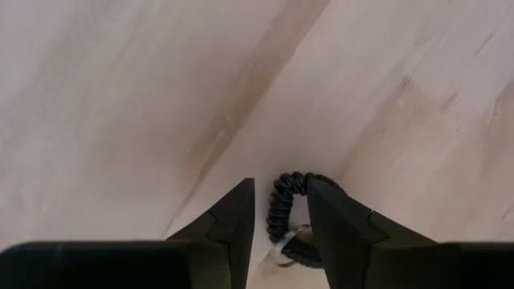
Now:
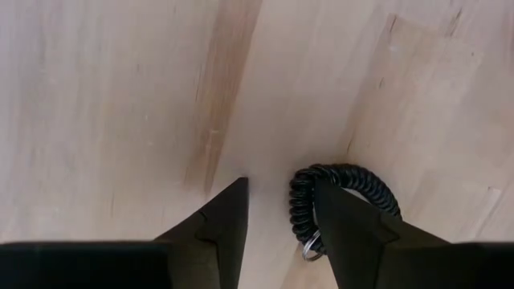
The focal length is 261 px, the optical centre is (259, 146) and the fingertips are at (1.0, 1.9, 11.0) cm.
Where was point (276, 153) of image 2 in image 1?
[276, 159]
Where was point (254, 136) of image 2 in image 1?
[263, 139]
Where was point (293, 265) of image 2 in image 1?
[260, 269]
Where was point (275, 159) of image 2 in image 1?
[274, 164]
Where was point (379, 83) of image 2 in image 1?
[381, 129]
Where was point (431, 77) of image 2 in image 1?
[423, 137]
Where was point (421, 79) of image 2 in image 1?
[415, 136]
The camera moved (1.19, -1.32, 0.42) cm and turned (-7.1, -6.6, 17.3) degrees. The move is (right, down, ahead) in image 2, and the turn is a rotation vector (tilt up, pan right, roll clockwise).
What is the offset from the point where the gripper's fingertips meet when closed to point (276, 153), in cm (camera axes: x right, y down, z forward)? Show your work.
In image 1: (276, 159)
Lens distortion: small
Without the rotation = (276, 159) rotated by (7.1, 6.6, -17.3) degrees = (304, 117)
Shift in y = 117 - 153 = -36 px
Pixels from centre = 117 - 146 = -29 px
Depth = (focal length × move down - pixels from centre × move ahead) / shift = (261 × (-1.32) - (-29) × 0.42) / (-36) = (-344.52 - (-12.18)) / (-36) = -332.34 / (-36) = 9.2 cm
Right of the camera = (x - centre x) × depth / focal length = (276 - 259) × 9.2 / 261 = 0.6 cm
Down from the camera = (y - centre y) × depth / focal length = (153 - 146) × 9.2 / 261 = 0.2 cm
From the fingertips = (right, down, depth) - fingertips = (0.6, 0.2, 9.2) - (1.0, 1.9, 11.0) = (-0.4, -1.7, -1.8) cm
Is that point where the fingertips would close? no
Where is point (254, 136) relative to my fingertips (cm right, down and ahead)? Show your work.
In image 1: (263, 139)
Lens distortion: small
Without the rotation = (263, 139) rotated by (7.1, 6.6, -17.3) degrees = (286, 101)
Shift in y = 101 - 136 = -35 px
Pixels from centre = 101 - 146 = -45 px
Depth = (focal length × move down - pixels from centre × move ahead) / shift = (261 × (-1.32) - (-45) × 0.42) / (-35) = (-344.52 - (-18.9)) / (-35) = -325.62 / (-35) = 9.3 cm
Right of the camera = (x - centre x) × depth / focal length = (254 - 259) × 9.3 / 261 = -0.2 cm
Down from the camera = (y - centre y) × depth / focal length = (136 - 146) × 9.3 / 261 = -0.4 cm
From the fingertips = (right, down, depth) - fingertips = (-0.2, -0.4, 9.3) - (1.0, 1.9, 11.0) = (-1.2, -2.3, -1.7) cm
Is that point where the fingertips would close? no
